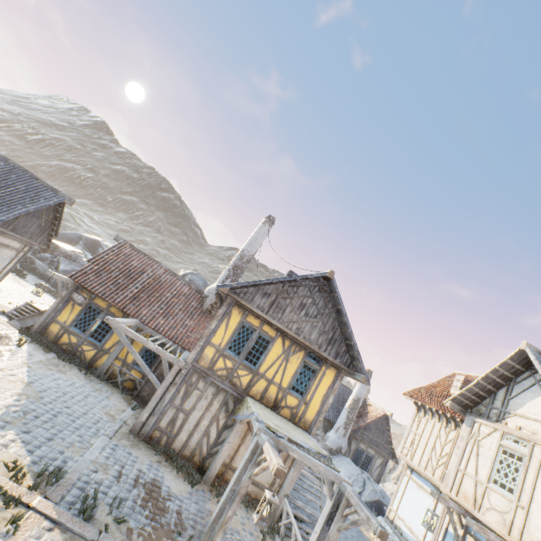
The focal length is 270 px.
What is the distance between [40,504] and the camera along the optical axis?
534 cm

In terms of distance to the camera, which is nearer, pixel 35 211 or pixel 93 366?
pixel 93 366

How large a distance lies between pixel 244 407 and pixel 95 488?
458 centimetres

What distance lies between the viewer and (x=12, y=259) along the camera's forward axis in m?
14.2

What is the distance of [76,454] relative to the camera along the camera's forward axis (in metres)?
7.18

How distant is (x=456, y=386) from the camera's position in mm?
14445

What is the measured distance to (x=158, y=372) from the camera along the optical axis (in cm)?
1241

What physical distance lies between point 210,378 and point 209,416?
1362 millimetres

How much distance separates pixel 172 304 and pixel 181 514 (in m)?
8.92

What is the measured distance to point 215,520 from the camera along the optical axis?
688 centimetres

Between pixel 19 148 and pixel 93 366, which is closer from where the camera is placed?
pixel 93 366

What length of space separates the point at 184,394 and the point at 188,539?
13.6ft

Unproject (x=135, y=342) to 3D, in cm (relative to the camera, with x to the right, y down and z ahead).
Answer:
(-639, 343, 1282)

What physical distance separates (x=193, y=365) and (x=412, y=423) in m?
12.6

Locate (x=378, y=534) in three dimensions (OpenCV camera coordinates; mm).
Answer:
(2327, 5703, 5840)

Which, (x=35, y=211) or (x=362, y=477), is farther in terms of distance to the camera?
(x=362, y=477)

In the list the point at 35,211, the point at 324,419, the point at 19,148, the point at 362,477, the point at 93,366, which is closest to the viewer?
the point at 93,366

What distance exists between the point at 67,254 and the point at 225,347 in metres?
22.6

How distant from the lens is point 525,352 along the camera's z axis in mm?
9945

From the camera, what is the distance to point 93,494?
20.8ft

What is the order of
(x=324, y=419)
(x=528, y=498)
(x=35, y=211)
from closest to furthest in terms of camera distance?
(x=528, y=498) < (x=35, y=211) < (x=324, y=419)

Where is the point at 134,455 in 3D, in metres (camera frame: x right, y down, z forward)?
(-4.30, 5.85, 8.57)

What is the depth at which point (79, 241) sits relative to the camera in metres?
33.7
